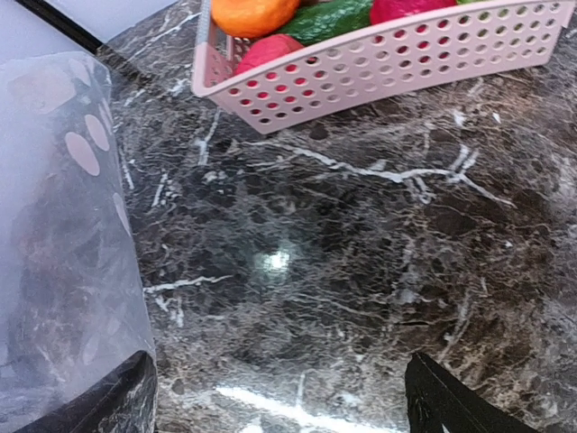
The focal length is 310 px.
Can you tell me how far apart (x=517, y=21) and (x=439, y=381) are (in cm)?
21.6

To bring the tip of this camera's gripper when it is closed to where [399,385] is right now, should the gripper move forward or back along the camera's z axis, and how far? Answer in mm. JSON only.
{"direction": "forward", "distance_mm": 78}

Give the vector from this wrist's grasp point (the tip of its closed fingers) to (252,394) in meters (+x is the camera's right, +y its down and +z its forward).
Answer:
(-0.022, 0.086, 0.119)

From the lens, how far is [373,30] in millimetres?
153

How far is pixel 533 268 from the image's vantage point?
0.497 feet

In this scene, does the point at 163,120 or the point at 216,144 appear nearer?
the point at 216,144

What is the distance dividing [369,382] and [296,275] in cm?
9.3

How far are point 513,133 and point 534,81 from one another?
2.31 inches

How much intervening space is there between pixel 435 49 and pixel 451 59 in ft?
0.066

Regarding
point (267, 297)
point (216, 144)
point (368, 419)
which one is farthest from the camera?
point (216, 144)

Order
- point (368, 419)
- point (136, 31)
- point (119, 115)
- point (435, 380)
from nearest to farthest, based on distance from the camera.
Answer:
point (435, 380), point (368, 419), point (119, 115), point (136, 31)

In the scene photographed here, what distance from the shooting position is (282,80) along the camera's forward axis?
198 millimetres

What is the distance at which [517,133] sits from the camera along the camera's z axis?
0.574ft

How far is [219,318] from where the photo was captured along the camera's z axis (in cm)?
24.3

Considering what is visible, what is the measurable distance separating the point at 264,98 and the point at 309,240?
0.361 feet

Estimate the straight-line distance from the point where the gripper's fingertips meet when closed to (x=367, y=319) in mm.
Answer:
117

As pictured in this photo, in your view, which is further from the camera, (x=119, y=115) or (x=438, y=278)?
(x=119, y=115)

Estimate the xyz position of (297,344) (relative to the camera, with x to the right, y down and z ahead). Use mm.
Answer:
(13, 91, 209)

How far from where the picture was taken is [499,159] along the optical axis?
0.179m

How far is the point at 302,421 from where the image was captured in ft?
0.625

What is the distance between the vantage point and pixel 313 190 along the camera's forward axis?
0.236 metres

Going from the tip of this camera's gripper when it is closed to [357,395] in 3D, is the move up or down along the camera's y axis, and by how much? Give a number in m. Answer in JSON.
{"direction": "down", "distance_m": 0.069}

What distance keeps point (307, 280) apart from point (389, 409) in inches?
4.28

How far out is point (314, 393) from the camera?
19.4 centimetres

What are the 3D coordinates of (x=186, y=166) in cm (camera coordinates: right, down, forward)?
(-9.7, -5.2, 30.7)

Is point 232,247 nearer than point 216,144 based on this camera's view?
Yes

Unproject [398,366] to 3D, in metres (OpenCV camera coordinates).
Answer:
(0.077, 0.098, 0.176)
